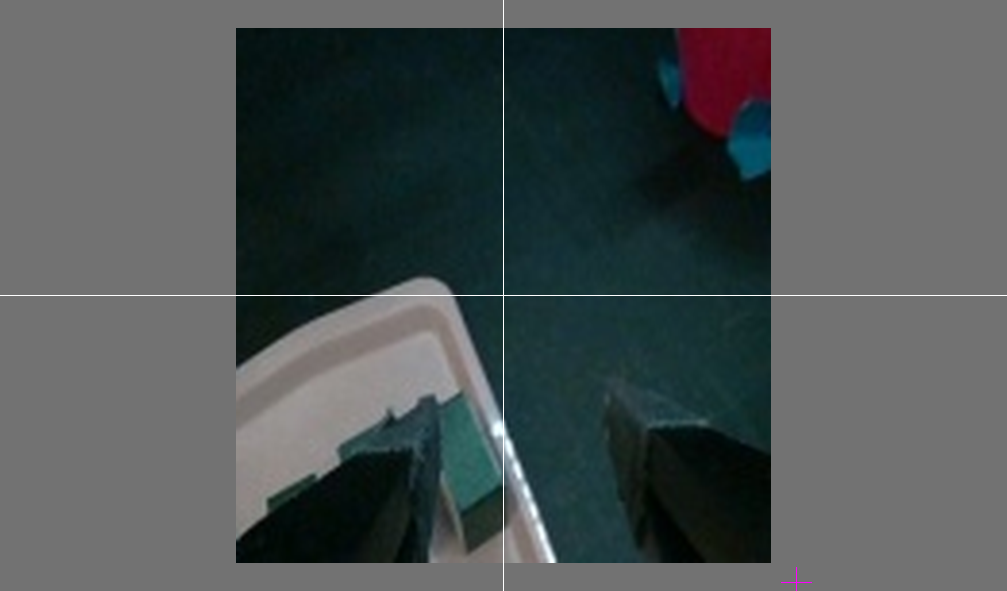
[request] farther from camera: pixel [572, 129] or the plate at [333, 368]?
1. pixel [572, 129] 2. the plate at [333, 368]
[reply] 1. pixel [572, 129]
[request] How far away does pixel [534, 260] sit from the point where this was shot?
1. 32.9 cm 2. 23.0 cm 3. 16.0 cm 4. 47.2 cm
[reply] 1. 32.9 cm
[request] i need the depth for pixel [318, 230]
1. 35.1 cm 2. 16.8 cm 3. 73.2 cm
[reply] 1. 35.1 cm
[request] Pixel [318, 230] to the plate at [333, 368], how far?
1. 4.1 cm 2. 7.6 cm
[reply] 2. 7.6 cm
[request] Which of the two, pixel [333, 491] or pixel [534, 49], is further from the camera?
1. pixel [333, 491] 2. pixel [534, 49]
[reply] 2. pixel [534, 49]
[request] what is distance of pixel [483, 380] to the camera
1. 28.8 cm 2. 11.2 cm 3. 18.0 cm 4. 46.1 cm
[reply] 1. 28.8 cm
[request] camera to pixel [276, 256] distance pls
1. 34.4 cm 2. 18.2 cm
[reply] 1. 34.4 cm
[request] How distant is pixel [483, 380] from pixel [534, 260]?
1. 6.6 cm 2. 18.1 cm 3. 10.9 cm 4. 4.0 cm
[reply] 1. 6.6 cm
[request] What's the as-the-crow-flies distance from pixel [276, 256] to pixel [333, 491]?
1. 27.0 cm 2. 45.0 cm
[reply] 1. 27.0 cm
